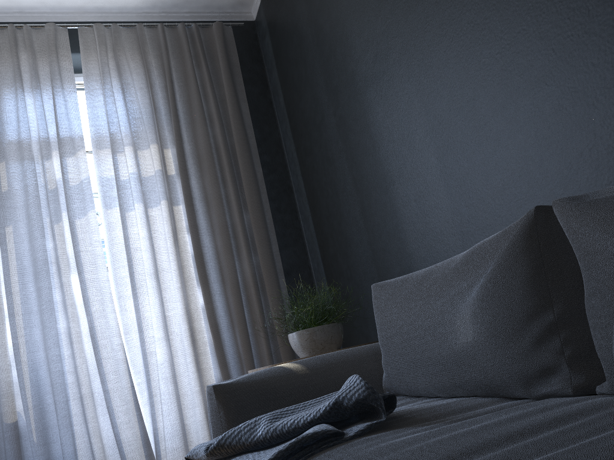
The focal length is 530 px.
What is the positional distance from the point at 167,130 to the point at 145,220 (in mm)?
574

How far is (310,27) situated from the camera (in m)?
2.81

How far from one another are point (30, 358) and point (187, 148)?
139 cm

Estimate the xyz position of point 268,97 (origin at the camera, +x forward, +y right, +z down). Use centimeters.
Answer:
(359, -26, -95)

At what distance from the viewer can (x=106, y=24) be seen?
3.19 m

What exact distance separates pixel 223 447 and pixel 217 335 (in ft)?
5.00

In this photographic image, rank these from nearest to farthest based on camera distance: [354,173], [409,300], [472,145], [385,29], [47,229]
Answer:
[409,300] < [472,145] < [385,29] < [354,173] < [47,229]

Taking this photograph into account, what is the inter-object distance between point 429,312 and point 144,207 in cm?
203

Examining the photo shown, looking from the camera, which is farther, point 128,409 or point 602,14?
point 128,409

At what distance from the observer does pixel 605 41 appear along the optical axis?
1.22m

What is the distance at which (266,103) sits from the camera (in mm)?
3570

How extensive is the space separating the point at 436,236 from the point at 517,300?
0.89 meters

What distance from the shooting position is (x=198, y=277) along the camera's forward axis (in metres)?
2.90

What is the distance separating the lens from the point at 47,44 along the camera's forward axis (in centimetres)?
302

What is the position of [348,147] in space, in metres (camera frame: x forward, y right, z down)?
(2.59, 0.20, -0.45)

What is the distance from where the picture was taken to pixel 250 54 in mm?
3645

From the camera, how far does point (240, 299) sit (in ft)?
9.60

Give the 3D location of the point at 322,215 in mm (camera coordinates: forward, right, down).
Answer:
(3037, 91, -132)

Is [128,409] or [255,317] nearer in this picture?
[128,409]

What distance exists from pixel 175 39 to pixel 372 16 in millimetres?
1594

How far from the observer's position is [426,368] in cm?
138

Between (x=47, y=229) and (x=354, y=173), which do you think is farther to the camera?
(x=47, y=229)

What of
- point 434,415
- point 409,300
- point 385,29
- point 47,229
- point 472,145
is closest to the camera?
point 434,415
